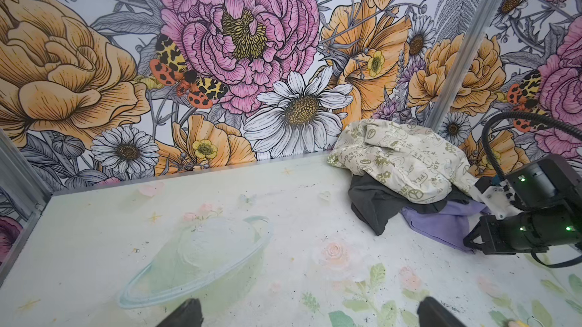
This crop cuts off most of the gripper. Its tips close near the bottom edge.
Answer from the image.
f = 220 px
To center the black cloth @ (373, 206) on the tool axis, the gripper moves 145 millimeters right and 179 millimeters down.
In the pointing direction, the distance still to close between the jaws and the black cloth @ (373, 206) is 369 millimeters.
